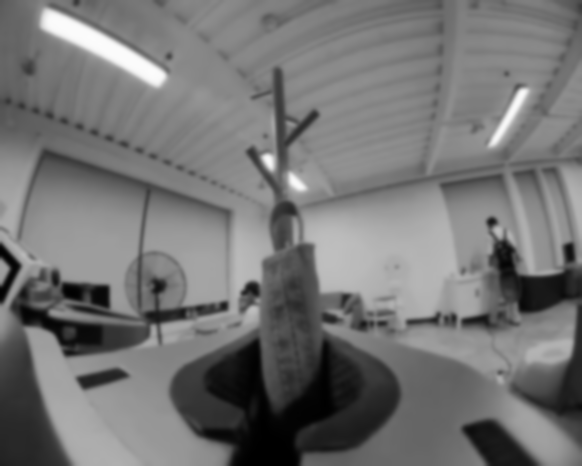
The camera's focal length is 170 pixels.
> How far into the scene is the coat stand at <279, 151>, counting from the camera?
0.40 m.
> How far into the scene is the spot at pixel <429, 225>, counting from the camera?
3.27 m.
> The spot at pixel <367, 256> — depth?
3.82 m.
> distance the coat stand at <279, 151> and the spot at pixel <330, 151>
3.04 m.
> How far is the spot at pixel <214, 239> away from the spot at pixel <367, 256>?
3.68 m.
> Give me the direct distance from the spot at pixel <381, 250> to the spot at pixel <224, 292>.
3.90 m.
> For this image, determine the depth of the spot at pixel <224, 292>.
4.13 m.
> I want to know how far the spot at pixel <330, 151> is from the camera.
3.03 m.
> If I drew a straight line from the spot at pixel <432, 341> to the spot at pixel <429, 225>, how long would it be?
2.36 m.
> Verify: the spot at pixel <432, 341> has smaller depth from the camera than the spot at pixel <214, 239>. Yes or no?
Yes.
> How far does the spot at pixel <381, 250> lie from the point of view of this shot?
3.69 m.
